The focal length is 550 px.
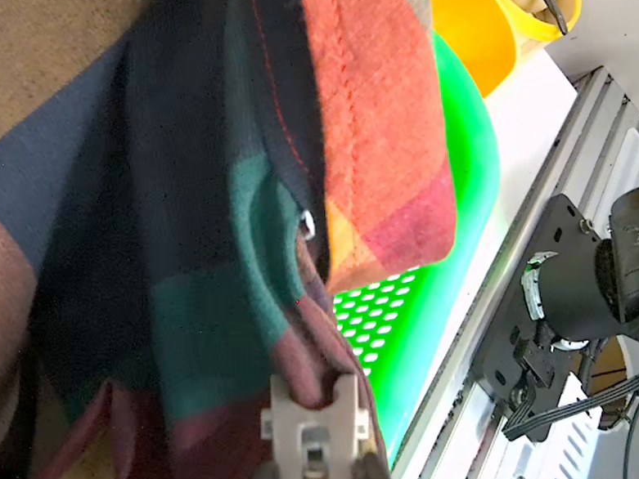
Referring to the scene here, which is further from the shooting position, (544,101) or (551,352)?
(544,101)

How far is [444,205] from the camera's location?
118 mm

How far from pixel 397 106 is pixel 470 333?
0.324 m

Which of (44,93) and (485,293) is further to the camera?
(485,293)

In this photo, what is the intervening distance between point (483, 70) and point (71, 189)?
37.0 cm

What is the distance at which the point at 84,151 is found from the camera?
0.153 meters

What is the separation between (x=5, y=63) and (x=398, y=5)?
4.11 inches

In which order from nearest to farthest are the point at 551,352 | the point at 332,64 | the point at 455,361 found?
the point at 332,64 → the point at 455,361 → the point at 551,352

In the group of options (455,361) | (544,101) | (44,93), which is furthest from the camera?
(544,101)

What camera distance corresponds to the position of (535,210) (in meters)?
0.486

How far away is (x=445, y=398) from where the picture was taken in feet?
1.238

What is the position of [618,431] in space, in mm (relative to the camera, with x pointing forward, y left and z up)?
(457, -233, -137)

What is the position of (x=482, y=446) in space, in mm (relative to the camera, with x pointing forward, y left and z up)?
(384, -107, -125)

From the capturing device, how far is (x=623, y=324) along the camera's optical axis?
1.216ft

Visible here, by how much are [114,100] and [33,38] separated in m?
0.026

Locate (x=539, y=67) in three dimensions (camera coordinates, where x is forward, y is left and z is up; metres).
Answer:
(0.560, -0.226, 0.169)

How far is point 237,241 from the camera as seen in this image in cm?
10.9

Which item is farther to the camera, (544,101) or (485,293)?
(544,101)

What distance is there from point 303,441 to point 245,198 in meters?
0.044

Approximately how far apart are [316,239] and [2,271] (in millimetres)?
93

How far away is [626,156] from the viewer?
593 mm

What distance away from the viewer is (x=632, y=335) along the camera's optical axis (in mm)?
363

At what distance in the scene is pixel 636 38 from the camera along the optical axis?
59.5 cm
